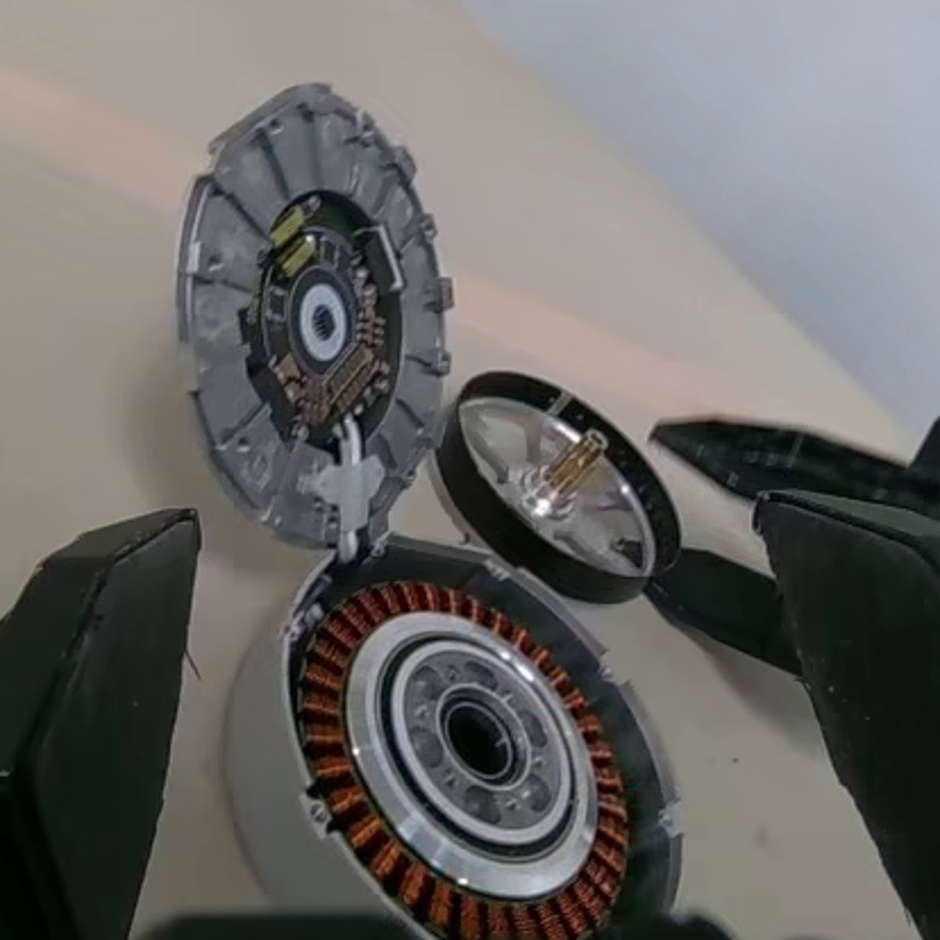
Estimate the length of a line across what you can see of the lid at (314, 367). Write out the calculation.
Real size ≈ 9.1 cm
Opposite edges: (314, 85), (314, 546)
Size in the image = 546 - 85 = 461 px
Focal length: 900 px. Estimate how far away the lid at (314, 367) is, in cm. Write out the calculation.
Distance from the camera = focal length * real size / size in the image = 900 * 9.1 / 461 = 17.8 cm
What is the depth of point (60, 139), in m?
0.272
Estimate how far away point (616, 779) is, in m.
0.189
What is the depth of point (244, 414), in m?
0.163
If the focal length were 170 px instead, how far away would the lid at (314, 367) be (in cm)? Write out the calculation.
Distance from the camera = focal length * real size / size in the image = 170 * 9.1 / 461 = 3.4 cm
